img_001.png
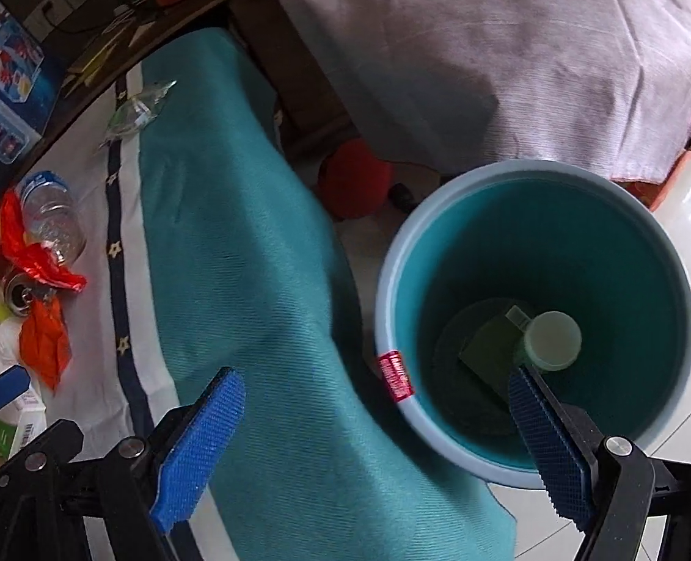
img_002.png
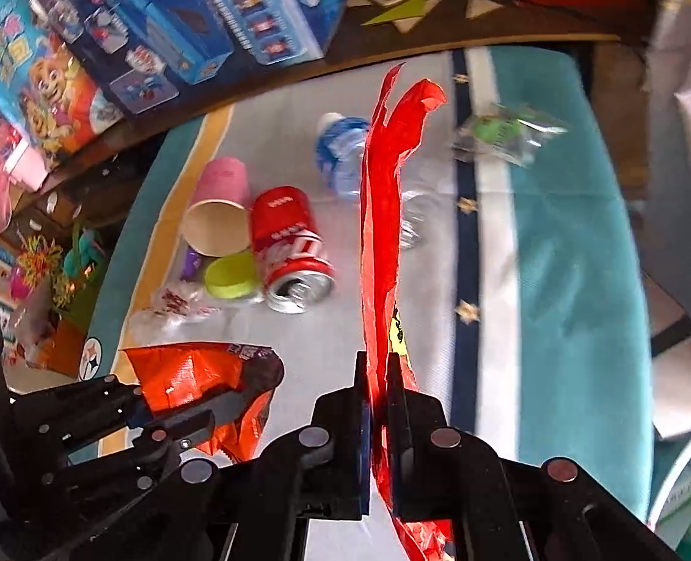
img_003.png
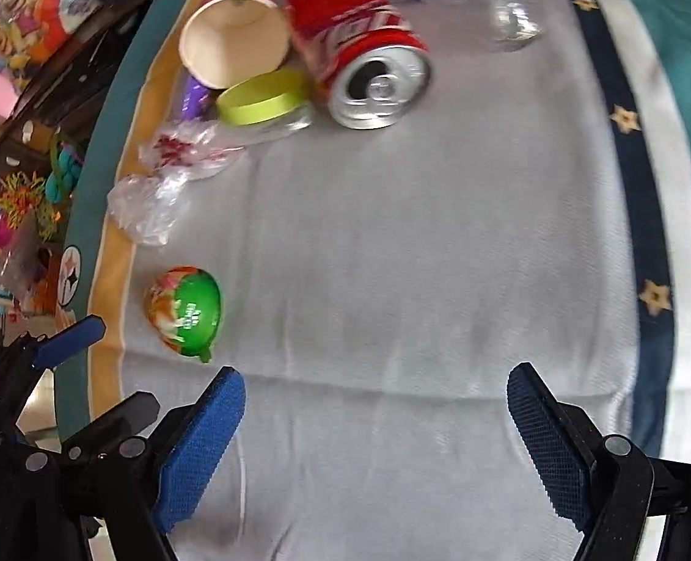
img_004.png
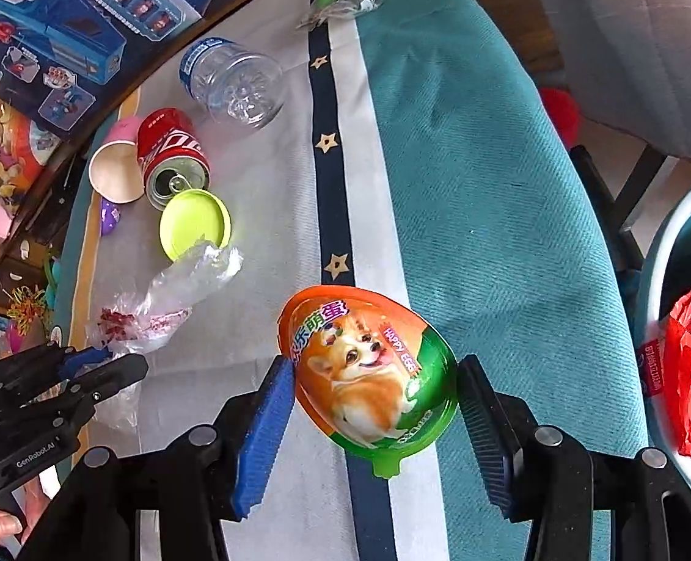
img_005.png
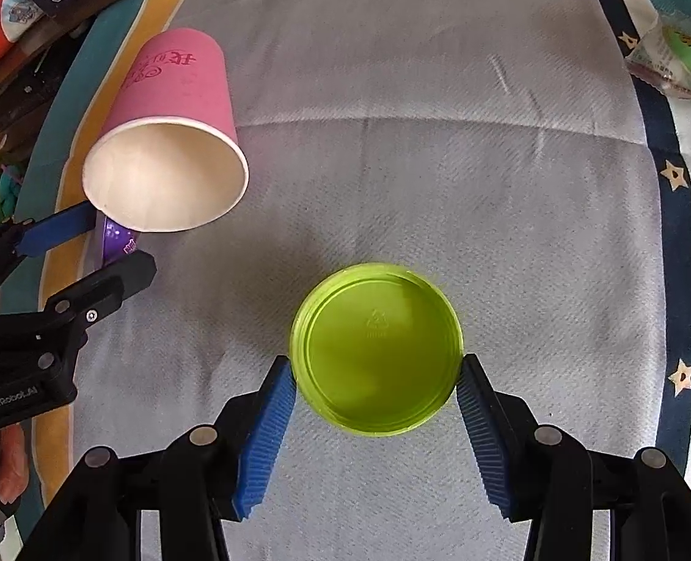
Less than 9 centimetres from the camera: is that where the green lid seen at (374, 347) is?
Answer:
no
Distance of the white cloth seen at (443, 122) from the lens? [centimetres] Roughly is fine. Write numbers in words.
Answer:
fifteen centimetres
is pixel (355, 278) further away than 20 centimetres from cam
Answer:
no
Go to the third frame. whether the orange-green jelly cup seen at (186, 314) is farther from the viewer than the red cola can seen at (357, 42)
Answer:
yes
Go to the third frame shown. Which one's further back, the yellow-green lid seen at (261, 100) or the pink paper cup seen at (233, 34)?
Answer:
the pink paper cup
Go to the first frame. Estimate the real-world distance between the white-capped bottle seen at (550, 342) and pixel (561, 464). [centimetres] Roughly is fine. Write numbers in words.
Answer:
twenty-six centimetres
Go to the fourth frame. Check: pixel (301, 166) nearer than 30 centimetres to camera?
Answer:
yes
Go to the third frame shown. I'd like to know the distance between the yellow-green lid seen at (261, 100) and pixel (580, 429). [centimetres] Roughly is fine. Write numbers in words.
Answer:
twenty centimetres
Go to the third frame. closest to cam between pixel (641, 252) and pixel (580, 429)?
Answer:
pixel (580, 429)
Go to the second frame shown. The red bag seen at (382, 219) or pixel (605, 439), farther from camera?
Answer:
pixel (605, 439)
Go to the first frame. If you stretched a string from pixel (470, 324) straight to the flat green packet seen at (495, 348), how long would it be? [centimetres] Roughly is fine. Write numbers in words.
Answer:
five centimetres
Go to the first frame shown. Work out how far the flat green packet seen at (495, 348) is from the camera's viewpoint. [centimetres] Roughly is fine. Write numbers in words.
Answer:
thirty-nine centimetres
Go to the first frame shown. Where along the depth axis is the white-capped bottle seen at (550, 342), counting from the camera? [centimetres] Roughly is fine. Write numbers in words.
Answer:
twenty-nine centimetres
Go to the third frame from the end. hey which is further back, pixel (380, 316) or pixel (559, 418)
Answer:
pixel (380, 316)
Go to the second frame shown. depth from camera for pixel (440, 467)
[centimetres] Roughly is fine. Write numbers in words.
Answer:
seven centimetres
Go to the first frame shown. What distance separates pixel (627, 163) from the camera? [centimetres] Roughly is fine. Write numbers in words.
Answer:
thirty centimetres
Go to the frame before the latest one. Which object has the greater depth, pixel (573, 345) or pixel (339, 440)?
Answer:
pixel (573, 345)
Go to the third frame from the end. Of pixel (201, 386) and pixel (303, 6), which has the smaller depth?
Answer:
pixel (303, 6)
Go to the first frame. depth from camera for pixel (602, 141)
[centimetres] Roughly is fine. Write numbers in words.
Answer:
twenty-five centimetres
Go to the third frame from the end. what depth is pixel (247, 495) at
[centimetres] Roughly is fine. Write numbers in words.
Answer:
eighteen centimetres
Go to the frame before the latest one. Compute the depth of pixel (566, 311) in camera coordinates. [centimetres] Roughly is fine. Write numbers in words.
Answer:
fifteen centimetres
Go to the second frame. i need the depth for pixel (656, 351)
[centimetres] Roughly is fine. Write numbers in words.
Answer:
forty-six centimetres
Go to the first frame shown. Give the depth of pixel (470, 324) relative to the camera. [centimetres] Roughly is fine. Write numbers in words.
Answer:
forty-two centimetres
